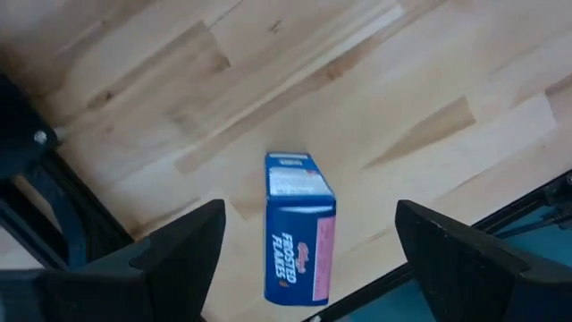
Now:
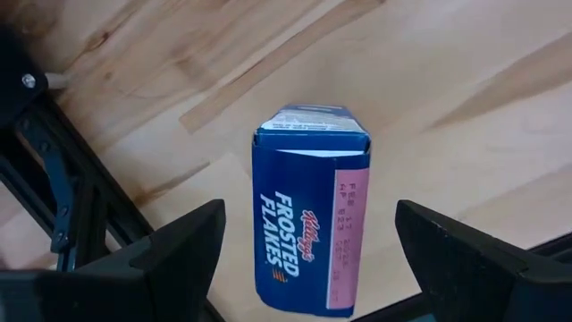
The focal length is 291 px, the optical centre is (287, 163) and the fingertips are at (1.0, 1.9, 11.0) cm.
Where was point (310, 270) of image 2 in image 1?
[303, 278]
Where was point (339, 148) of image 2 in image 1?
[317, 204]
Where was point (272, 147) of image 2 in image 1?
[278, 206]
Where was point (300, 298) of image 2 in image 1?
[296, 296]
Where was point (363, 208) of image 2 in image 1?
[332, 240]
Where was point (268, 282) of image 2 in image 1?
[275, 288]
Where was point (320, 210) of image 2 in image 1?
[309, 242]
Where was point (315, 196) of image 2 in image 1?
[306, 234]
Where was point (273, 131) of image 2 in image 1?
[279, 196]
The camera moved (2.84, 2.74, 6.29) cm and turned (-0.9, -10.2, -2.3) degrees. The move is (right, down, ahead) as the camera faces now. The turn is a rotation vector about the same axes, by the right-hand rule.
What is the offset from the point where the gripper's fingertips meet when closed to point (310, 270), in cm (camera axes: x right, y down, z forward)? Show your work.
In image 1: (303, 278)
Lens distortion: small
With the camera's turn undone = (303, 278) rotated by (0.9, 10.2, 2.3) degrees = (351, 277)
Shift in x = 351 − 310 = 41 px
Pixels from centre = 351 − 287 = 64 px
Depth = (focal length × move right − pixels from centre × move ahead) ÷ shift = (291 × 2.84 − 64 × 6.29) ÷ 41 = (826.44 − 402.56) ÷ 41 = 423.88 ÷ 41 = 10.3 cm
Right of the camera = (x − centre x) × depth ÷ focal length = (310 − 287) × 10.3 ÷ 291 = 0.8 cm
Down from the camera = (y − centre y) × depth ÷ focal length = (270 − 163) × 10.3 ÷ 291 = 3.8 cm
Offset = (right, down, depth) − fingertips = (0.8, 3.8, 10.3) − (1.0, 1.9, 11.0) = (-0.2, 1.9, -0.7) cm
Would closing now pinch that exact spot? maybe
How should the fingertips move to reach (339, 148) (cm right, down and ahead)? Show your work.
In image 1: (317, 204)
Lens distortion: small
With the camera's turn undone = (317, 204) rotated by (0.9, 10.2, 2.3) degrees = (369, 203)
Shift in y = 203 − 148 = 55 px
Pixels from centre = 203 − 163 = 40 px
Depth = (focal length × move down − pixels from centre × move ahead) ÷ shift = (291 × 2.74 − 40 × 6.29) ÷ 55 = (797.34 − 251.6) ÷ 55 = 545.74 ÷ 55 = 9.9 cm
Right of the camera = (x − centre x) × depth ÷ focal length = (339 − 287) × 9.9 ÷ 291 = 1.8 cm
Down from the camera = (y − centre y) × depth ÷ focal length = (148 − 163) × 9.9 ÷ 291 = -0.5 cm
Offset = (right, down, depth) − fingertips = (1.8, -0.5, 9.9) − (1.0, 1.9, 11.0) = (0.8, -2.4, -1.1) cm
Would closing now pinch that exact spot? no
